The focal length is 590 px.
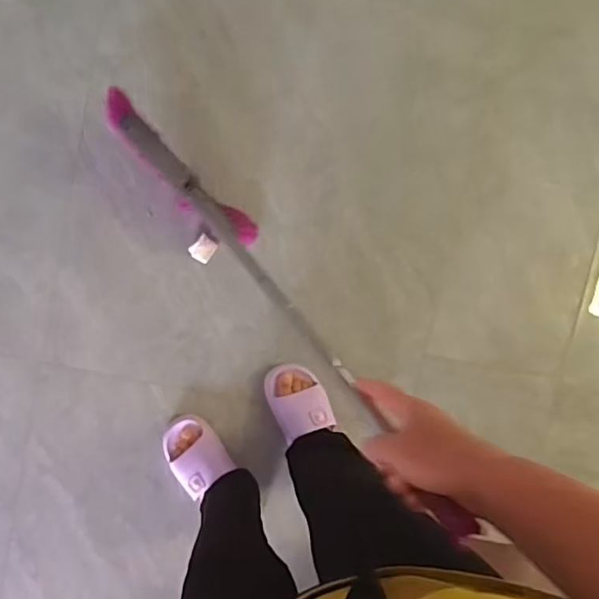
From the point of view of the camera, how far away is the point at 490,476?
1.173ft

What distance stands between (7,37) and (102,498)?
0.835 m

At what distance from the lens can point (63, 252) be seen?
1.010 meters

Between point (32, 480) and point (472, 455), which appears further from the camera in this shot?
point (32, 480)

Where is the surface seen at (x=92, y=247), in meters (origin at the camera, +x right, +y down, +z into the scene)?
(-0.367, -0.089, 1.022)

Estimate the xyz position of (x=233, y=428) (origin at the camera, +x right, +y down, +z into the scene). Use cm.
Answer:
(-13.0, 25.3, 111.8)

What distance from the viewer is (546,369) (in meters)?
1.230

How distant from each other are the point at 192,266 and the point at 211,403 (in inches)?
10.34

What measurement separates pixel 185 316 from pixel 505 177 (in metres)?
0.672

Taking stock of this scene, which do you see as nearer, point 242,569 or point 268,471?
point 242,569

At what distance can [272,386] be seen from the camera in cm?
112.0

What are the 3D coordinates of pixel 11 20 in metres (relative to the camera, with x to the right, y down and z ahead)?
(-0.496, -0.472, 1.017)

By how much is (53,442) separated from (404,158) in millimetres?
844

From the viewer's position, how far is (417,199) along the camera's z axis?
1.176 meters

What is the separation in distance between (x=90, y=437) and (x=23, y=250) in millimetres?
361

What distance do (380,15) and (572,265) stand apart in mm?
606

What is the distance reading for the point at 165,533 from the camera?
107.6cm

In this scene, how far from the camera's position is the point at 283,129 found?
1139 millimetres

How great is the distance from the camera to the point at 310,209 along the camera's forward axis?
1129 mm

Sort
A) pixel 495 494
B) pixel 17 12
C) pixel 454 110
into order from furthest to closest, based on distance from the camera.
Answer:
pixel 454 110, pixel 17 12, pixel 495 494

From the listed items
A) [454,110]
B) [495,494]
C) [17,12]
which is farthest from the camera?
[454,110]

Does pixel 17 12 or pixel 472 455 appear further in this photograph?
pixel 17 12

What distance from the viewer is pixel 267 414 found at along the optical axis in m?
1.137
